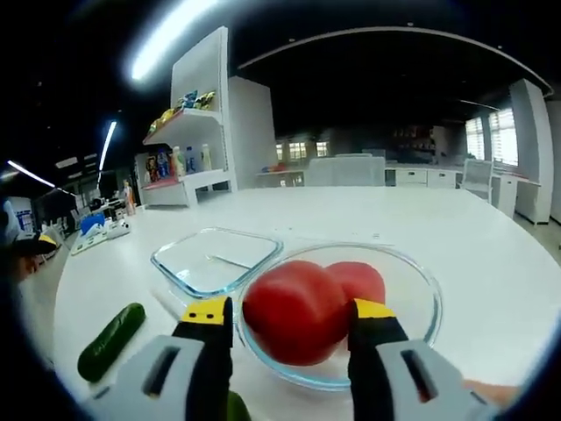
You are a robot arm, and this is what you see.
Camera distance of pixel x=166, y=274 in millimeters? Roughly is fine. Format: JSON
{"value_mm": 178}

For this image, determine the depth of pixel x=310, y=293. Use millimeters. Roughly is fine. Format: JSON
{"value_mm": 86}

how far between pixel x=255, y=166 and pixel x=246, y=193
Use millimeters. Roughly is fine. Format: JSON
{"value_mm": 2192}

From the viewpoint of this shot, is pixel x=430, y=310 under 40 mm away? Format: JSON
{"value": false}

Camera-to-pixel x=438, y=210 range in millimeters? Roughly is fine. Format: JSON
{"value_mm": 430}

